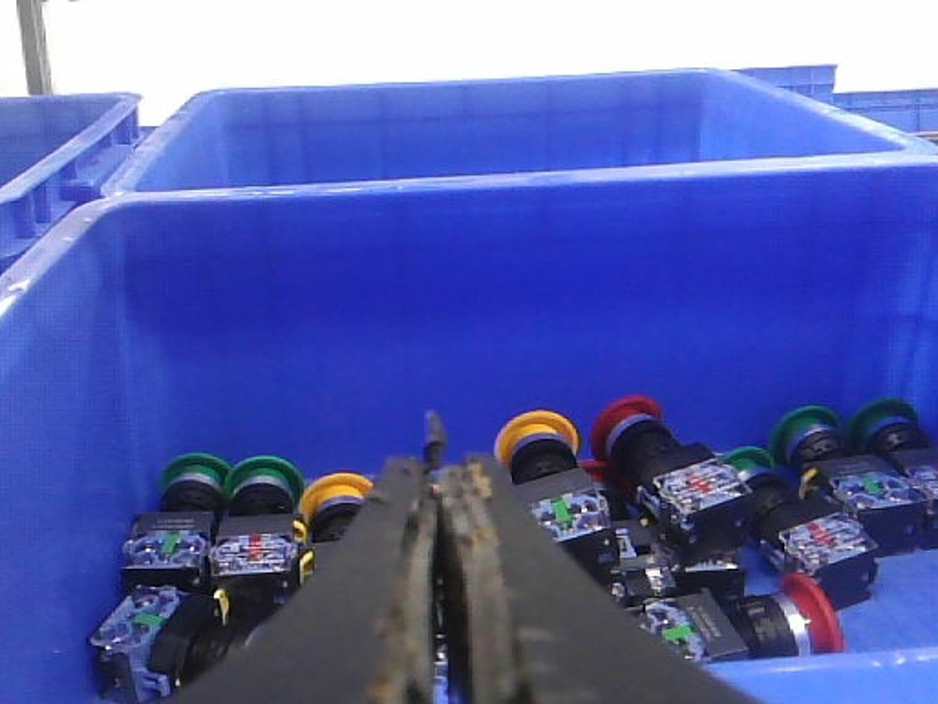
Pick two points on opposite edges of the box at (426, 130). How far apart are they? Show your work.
Physical size ≈ 41.9 cm
Edge pixels: (143, 143), (837, 113)
Apparent size = √((837 − 143)² + (143 − 113)²) = 695 px
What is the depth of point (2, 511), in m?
0.279
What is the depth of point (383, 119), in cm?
72.2
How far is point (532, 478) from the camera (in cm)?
36.5
